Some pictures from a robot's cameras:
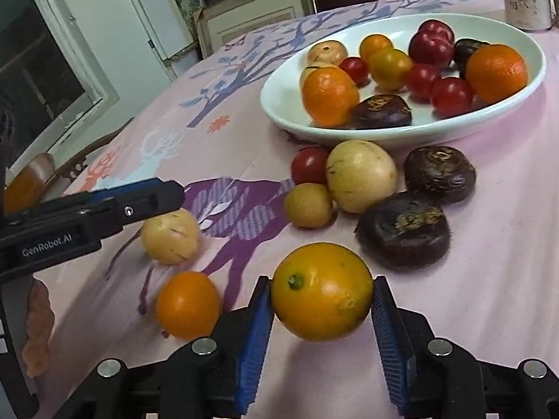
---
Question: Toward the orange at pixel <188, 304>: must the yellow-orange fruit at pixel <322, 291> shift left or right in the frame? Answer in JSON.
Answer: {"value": "left"}

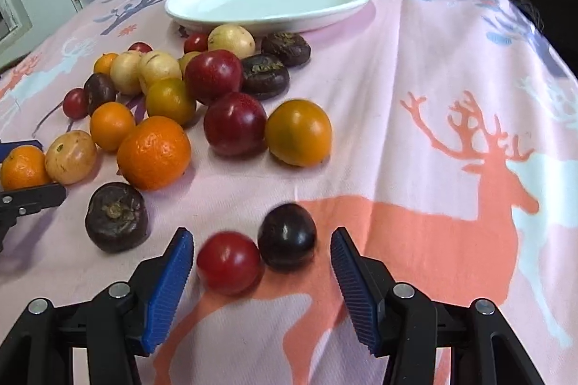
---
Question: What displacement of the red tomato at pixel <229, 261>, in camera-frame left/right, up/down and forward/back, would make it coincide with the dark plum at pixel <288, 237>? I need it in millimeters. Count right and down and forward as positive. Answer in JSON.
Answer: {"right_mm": 24, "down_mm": -10, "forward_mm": 4}

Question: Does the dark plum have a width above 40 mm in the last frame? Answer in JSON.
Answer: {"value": false}

